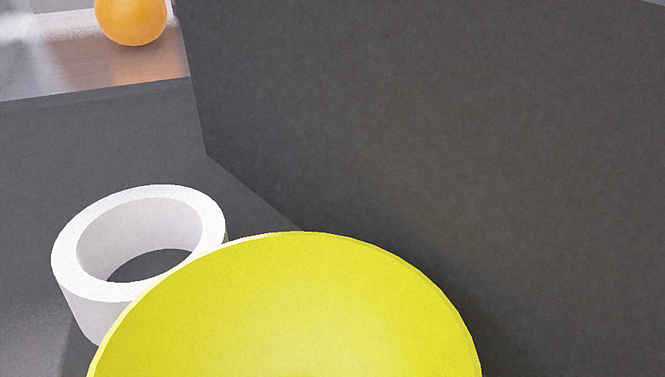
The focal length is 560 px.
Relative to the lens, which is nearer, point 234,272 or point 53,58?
point 234,272

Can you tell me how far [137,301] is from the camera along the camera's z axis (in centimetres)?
28.2

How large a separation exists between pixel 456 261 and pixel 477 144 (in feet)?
0.244

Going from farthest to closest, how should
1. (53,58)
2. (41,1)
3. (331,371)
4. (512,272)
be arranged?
1. (41,1)
2. (53,58)
3. (331,371)
4. (512,272)

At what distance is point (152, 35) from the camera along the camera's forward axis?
0.631 meters

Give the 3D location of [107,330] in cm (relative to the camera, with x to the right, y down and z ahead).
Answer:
(-13.0, 8.2, 32.3)

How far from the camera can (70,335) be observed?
1.138 ft

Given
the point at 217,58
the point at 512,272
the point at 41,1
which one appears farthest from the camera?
the point at 41,1

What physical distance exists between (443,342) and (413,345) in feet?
0.075

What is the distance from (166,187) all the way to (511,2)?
0.262 metres

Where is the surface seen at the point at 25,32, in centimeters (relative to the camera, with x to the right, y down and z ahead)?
(-37.6, -19.1, 68.5)

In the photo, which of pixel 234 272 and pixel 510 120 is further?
pixel 234 272

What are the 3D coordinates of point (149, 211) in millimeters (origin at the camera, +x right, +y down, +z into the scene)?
(-125, 16, 382)

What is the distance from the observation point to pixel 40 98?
1.842ft

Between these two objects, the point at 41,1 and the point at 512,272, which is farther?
the point at 41,1

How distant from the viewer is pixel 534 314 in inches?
10.49

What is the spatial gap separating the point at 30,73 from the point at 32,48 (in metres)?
0.069

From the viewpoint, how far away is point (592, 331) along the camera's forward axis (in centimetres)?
24.3

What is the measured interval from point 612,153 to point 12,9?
0.681 m

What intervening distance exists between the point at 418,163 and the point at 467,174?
1.22 inches

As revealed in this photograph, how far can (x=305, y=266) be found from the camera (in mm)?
325

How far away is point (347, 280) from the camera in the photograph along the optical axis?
321 millimetres

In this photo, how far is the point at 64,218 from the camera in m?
0.433
